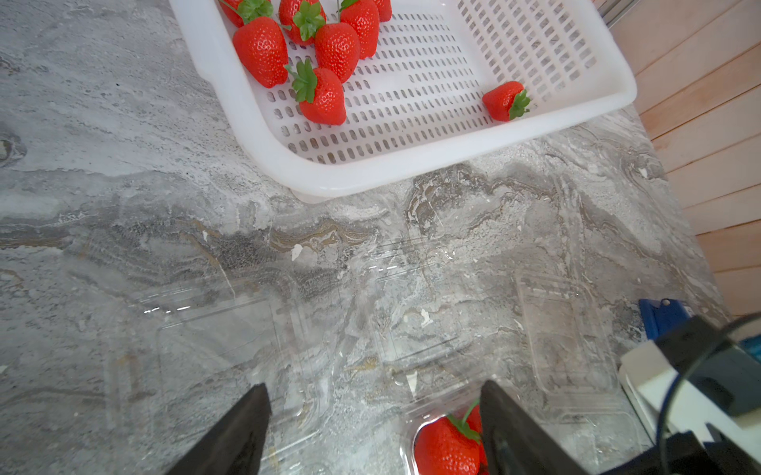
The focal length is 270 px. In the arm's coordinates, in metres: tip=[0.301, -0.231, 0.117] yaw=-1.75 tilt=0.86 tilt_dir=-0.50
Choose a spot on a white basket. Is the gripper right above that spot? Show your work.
White basket: at (458, 46)
Going straight down, the gripper lands at: (323, 369)
Gap right in the image ≈ 0.144 m
Gap up in the image ≈ 0.338 m
Image right, in the arm's axes = (cos(yaw), sin(yaw)) = (cos(-1.75), sin(-1.75)) = (-0.178, -0.984)
Image up, in the arm's axes = (-sin(yaw), cos(yaw)) = (0.984, -0.178)
Move = gap right * image right + gap up * image up = 0.144 * (-0.178, -0.984) + 0.338 * (0.984, -0.178) = (0.307, -0.202) m
Goal = tip + move = (0.301, -0.231) + (0.307, -0.202) = (0.608, -0.433) m
Distance to move = sqrt(0.307^2 + (-0.202)^2) = 0.367 m
Lined up (within 0.02 m)? 0.367 >= 0.02, so no
